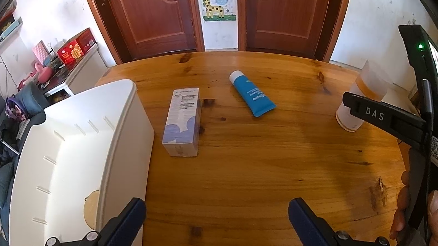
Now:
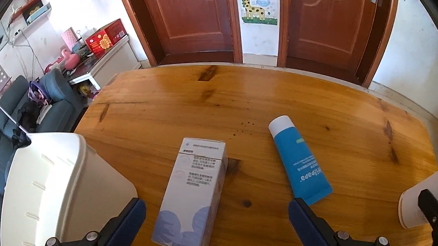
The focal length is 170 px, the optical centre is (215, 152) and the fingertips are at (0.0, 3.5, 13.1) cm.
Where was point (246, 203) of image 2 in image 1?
[222, 119]
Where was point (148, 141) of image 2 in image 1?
[150, 100]
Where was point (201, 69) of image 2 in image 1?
[179, 56]
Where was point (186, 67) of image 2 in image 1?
[167, 56]
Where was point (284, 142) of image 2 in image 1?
[239, 83]
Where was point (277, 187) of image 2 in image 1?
[240, 109]
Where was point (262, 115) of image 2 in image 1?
[225, 76]
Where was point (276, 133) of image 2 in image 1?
[233, 80]
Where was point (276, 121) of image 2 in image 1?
[232, 74]
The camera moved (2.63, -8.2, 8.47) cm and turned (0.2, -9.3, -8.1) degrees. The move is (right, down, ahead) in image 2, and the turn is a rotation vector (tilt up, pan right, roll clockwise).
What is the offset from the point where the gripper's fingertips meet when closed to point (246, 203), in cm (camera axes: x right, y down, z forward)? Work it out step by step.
Same point in image 1: (222, 119)
Lens distortion: small
Corrected for the turn = (222, 119) rotated by (-0.2, 9.3, 8.1) degrees = (255, 122)
Shift in y = 122 - 203 = -81 px
Pixels from centre = 122 - 152 = -30 px
Depth = (focal length * move down - pixels from centre * move ahead) / shift = (170 * (-8.2) - (-30) * 8.47) / (-81) = (-1394 - (-254.1)) / (-81) = -1139.9 / (-81) = 14.1 cm
Right of the camera: about 2.7 cm
Down from the camera: about 4.4 cm
From the fingertips = (right, down, depth) - fingertips = (2.7, 4.4, 14.1) - (0.0, 3.5, 13.1) = (2.7, 0.9, 1.0) cm
If I closed now, would that point be between the fingertips? maybe
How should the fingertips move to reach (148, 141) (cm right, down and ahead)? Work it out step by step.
Same point in image 1: (150, 100)
Lens distortion: too large to triangulate
Depth: about 18.3 cm
Right of the camera: about -7.6 cm
Down from the camera: about -1.2 cm
From the fingertips = (right, down, depth) - fingertips = (-7.6, -1.2, 18.3) - (0.0, 3.5, 13.1) = (-7.6, -4.7, 5.2) cm
If I closed now, would that point be between the fingertips? no
